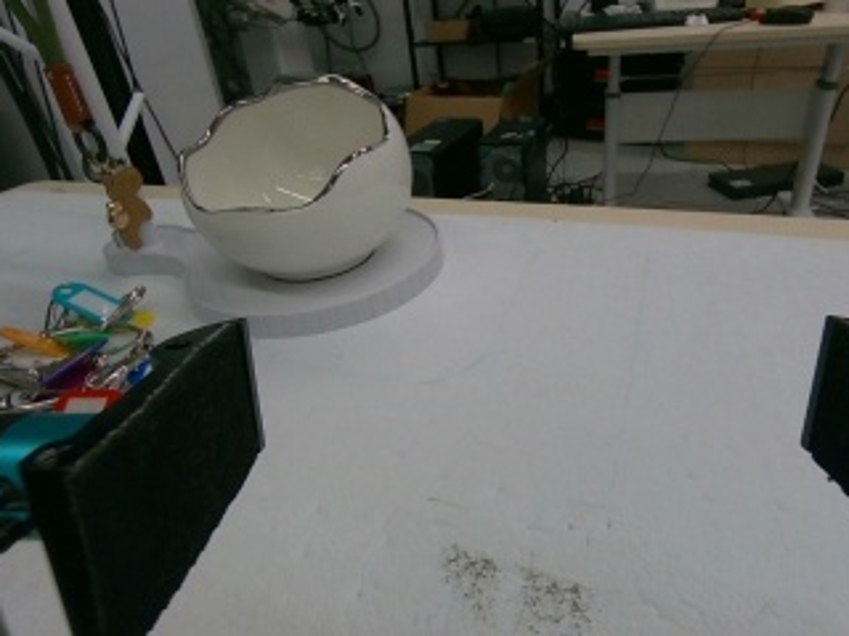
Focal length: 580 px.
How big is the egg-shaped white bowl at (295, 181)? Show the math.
Real size ≈ 12.5 cm
Edge pixels: (196, 227), (403, 138)
Size in the image = √((403 − 196)² + (227 − 138)²) = 225 px
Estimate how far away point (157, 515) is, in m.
0.064
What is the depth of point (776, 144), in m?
2.148
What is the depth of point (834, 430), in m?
0.086
